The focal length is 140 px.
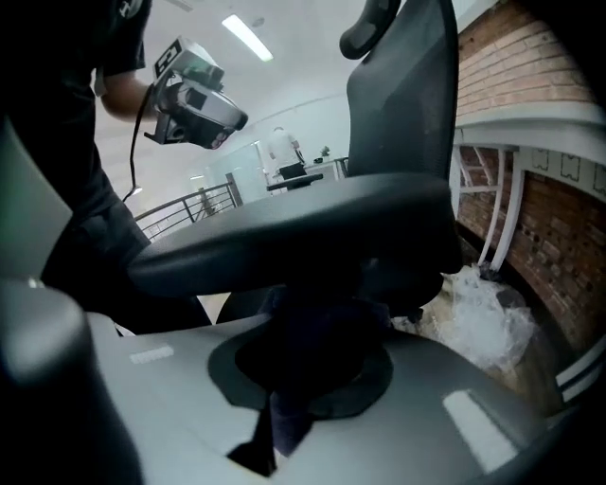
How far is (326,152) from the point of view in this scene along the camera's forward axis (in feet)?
7.341

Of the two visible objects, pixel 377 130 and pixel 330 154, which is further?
pixel 330 154

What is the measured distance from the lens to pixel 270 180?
326.2 centimetres

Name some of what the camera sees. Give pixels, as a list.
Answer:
- crumpled clear plastic bag (478, 317)
- dark blue cloth (312, 346)

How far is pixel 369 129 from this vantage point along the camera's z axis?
349 millimetres

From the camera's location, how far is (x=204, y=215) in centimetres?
300.1

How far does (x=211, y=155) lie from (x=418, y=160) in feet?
15.481

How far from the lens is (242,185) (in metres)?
3.516

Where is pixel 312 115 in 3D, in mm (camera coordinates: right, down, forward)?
(148, -2577, 2318)

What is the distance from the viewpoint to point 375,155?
35.3cm

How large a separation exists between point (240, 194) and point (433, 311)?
4354 mm

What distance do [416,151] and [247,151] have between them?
12.693 feet

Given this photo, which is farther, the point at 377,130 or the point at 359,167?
the point at 359,167

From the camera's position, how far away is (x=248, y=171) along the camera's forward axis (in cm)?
329.5

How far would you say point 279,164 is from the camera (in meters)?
2.217

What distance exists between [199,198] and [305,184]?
3568mm

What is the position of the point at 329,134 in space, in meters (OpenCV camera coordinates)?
(0.470, -2.189, 2.453)

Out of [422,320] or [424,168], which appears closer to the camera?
[424,168]
